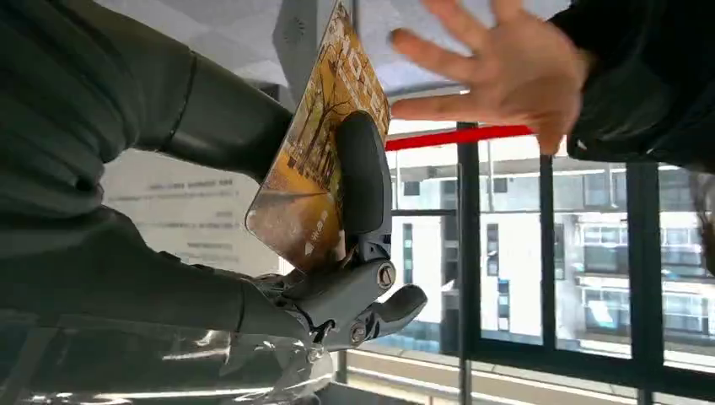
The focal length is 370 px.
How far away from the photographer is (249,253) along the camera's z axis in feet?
11.676

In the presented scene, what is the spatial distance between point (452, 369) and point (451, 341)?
29.6 cm

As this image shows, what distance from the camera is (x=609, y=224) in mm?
3175

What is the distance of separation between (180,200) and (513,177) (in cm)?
360.9

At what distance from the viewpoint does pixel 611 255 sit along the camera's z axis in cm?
314.8

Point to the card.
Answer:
[316, 161]

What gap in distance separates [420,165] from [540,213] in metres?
1.339

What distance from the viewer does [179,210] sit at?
4.133 meters

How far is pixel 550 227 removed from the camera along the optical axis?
11.136 ft

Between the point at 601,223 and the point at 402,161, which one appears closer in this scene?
the point at 601,223

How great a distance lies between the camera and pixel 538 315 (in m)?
3.385

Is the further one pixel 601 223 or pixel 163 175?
pixel 163 175

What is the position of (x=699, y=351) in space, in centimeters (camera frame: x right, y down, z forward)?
(259.8, 111.5, 275.9)

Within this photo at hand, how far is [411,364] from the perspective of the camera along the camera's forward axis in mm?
4061

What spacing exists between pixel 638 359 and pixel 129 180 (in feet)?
18.911

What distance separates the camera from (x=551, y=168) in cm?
343.7

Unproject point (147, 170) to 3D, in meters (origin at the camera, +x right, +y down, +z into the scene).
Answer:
(-2.632, -0.440, 4.536)
